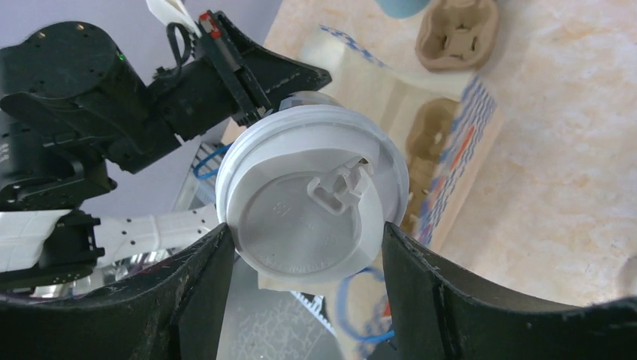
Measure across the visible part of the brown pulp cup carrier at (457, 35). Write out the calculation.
Actual size ~ 10.6 cm
Opposite edges: (418, 35), (496, 35)
Size in pixels = 496 - 418 = 78 px
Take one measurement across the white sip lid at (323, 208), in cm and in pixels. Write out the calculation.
Actual size ~ 8.1 cm
Opposite edges: (268, 117), (359, 269)
Size in pixels = sqrt((359 - 268)**2 + (269 - 117)**2) = 177 px
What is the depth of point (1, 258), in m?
0.336
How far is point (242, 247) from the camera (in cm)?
14.1
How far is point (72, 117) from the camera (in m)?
0.211
